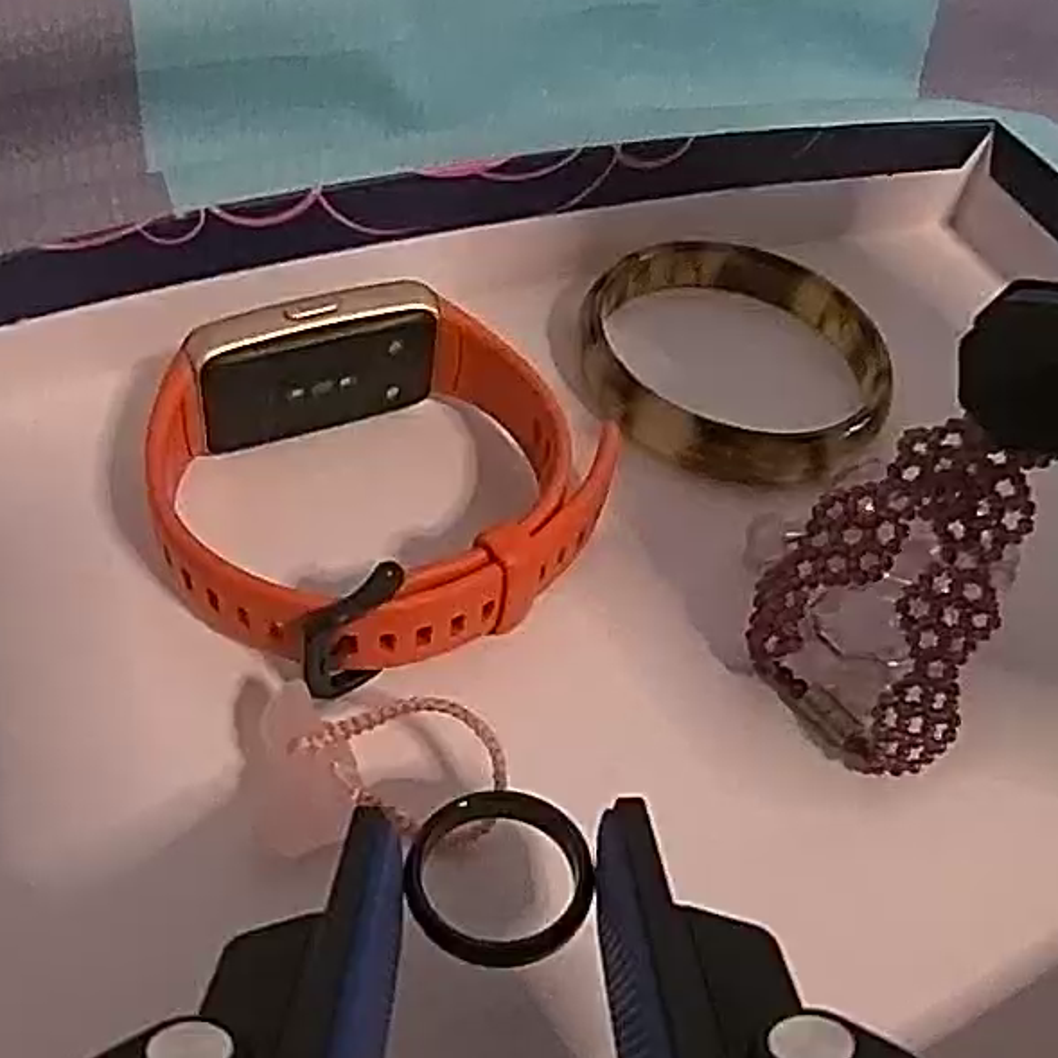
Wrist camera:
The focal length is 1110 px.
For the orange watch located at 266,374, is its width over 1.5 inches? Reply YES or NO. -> YES.
